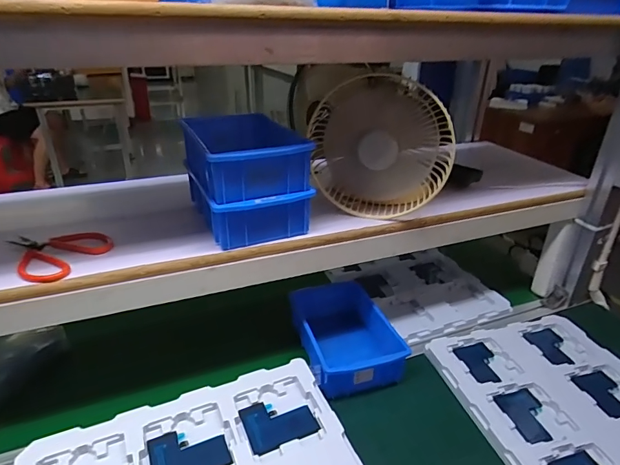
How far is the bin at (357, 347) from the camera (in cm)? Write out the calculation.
Edge pixels: (330, 283), (371, 389)
Real size ≈ 18.3 cm
Apparent size = √((371 - 330)² + (389 - 283)²) = 114 px
Focal length ≈ 410 px
Distance = focal length · real size / apparent size = 410 · 18.3 / 114 = 65.8 cm
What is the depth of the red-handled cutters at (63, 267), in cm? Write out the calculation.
Edge pixels: (8, 243), (108, 236)
Real size ≈ 12.0 cm
Apparent size = √((108 - 8)² + (243 - 236)²) = 100 px
Distance = focal length · real size / apparent size = 410 · 12.0 / 100 = 49.2 cm
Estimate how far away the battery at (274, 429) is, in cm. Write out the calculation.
Edge pixels: (246, 434), (309, 408)
Real size ≈ 7.7 cm
Apparent size = √((309 - 246)² + (434 - 408)²) = 68 px
Distance = focal length · real size / apparent size = 410 · 7.7 / 68 = 46.4 cm
